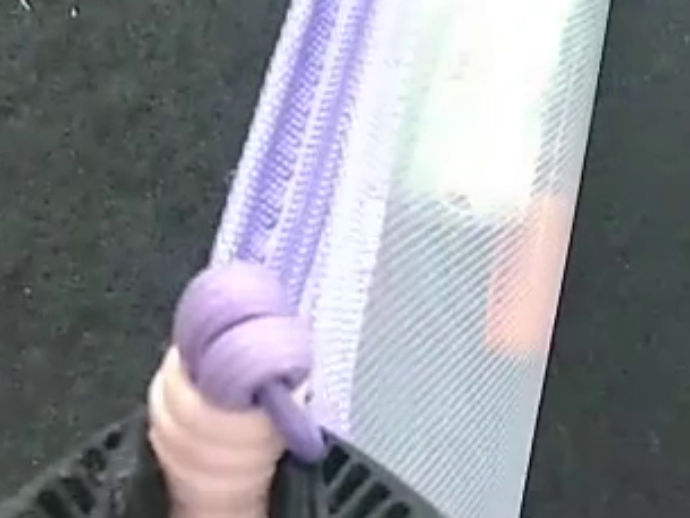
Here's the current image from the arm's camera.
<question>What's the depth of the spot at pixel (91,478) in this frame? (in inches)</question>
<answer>4.5</answer>
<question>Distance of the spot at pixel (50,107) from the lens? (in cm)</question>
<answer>25.9</answer>
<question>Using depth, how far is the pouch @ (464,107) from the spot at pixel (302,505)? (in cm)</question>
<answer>16.7</answer>
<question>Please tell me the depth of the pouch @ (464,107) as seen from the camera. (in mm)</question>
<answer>268</answer>
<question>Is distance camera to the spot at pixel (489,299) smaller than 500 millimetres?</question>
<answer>Yes</answer>
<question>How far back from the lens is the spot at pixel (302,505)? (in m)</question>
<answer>0.121</answer>
